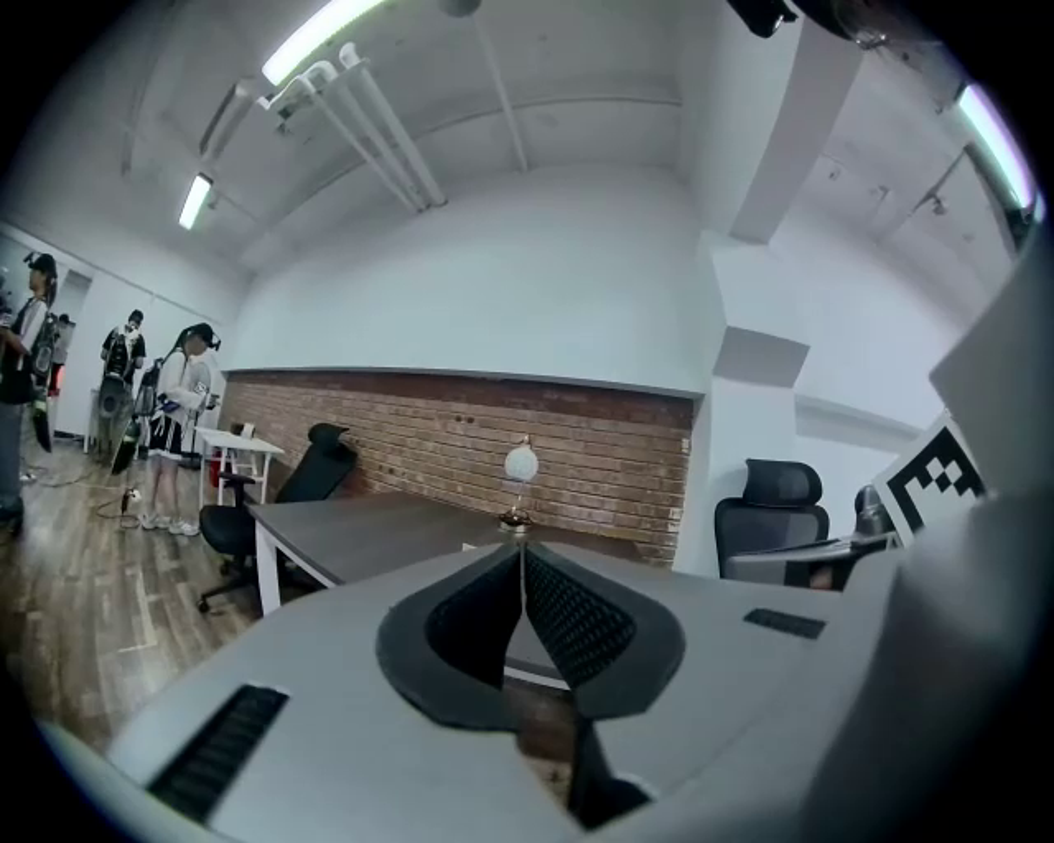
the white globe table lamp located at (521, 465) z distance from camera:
95 cm
